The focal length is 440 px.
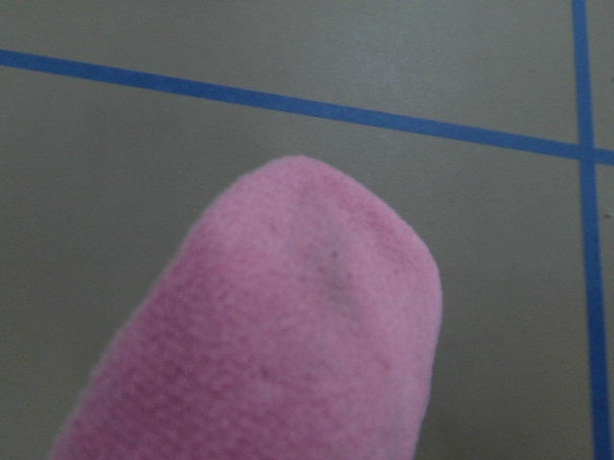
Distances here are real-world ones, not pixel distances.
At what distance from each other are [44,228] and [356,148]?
17.0 cm

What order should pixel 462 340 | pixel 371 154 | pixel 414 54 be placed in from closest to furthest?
pixel 462 340
pixel 371 154
pixel 414 54

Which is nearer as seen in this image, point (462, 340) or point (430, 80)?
point (462, 340)

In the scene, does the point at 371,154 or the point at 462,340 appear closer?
the point at 462,340

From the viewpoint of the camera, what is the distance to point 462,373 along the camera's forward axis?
22.5 centimetres

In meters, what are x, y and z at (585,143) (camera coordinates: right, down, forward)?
(0.167, -0.051, 0.266)

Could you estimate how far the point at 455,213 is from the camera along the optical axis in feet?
0.81

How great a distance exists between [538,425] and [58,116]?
0.30m

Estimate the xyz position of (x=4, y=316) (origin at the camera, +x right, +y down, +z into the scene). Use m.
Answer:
(-0.147, 0.043, 0.213)

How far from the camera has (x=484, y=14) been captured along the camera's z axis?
284 millimetres

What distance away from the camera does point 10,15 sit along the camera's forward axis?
0.835ft

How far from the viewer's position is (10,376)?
0.21 meters

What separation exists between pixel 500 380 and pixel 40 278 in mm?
236

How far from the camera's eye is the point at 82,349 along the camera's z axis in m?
0.21

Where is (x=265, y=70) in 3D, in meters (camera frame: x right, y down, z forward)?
(-0.025, -0.093, 0.260)

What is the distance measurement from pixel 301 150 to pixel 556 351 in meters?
0.17

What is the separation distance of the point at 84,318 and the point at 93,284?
17 millimetres

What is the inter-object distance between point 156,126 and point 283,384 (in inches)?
7.31

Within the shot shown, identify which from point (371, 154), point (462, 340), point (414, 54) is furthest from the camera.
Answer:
point (414, 54)

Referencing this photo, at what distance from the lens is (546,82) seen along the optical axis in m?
0.28

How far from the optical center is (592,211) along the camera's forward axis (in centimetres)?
25.5

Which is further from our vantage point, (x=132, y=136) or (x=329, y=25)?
(x=329, y=25)

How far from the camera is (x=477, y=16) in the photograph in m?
0.28
